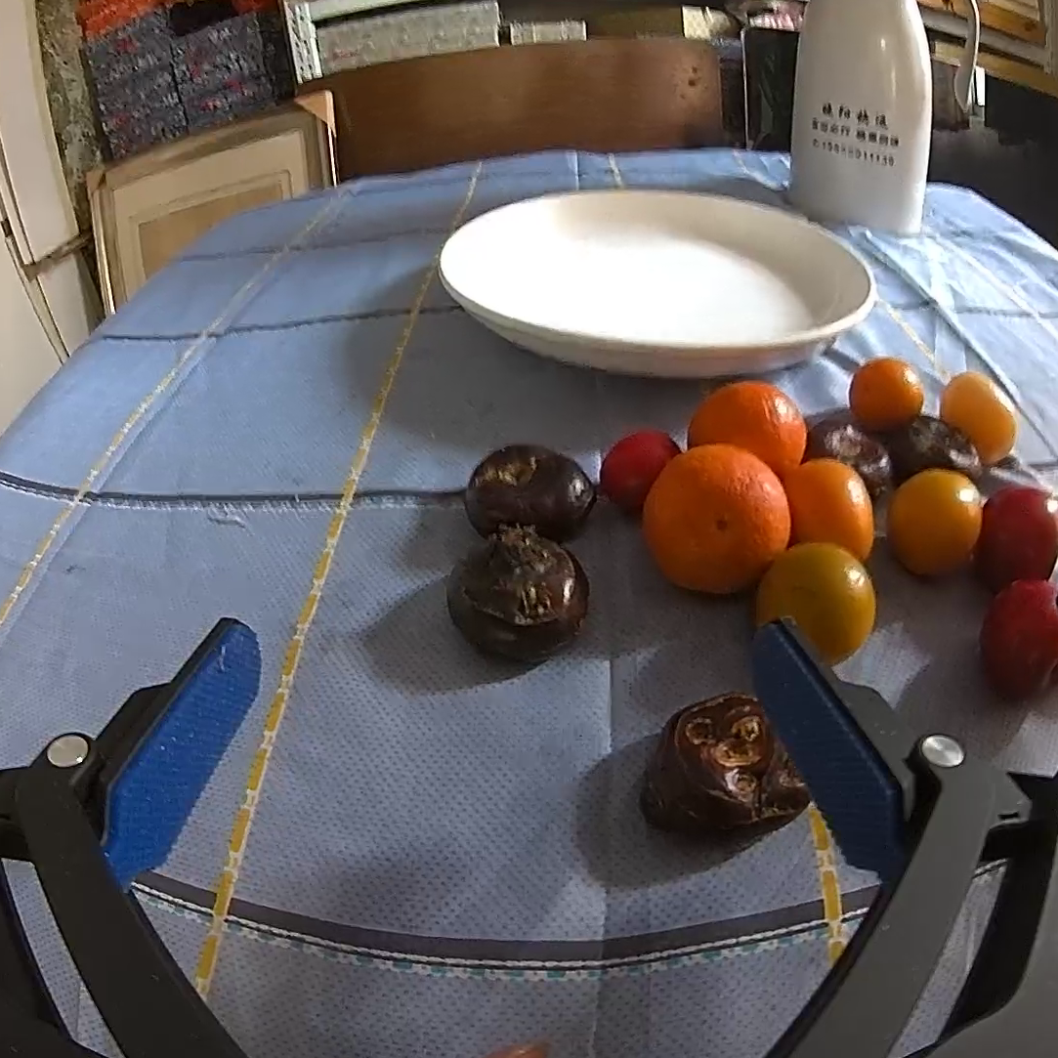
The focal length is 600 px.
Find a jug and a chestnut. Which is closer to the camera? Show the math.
Jug: pixel (863, 59), depth ≈ 35.8 cm
Chestnut: pixel (521, 592), depth ≈ 16.8 cm
Depths: 16.8 < 35.8
Closer: chestnut
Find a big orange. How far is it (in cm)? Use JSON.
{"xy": [716, 513], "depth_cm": 16.6}
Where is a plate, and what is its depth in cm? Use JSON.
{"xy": [661, 283], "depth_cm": 35.5}
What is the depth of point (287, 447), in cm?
27.4
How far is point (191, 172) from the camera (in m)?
1.100
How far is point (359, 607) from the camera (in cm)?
19.8
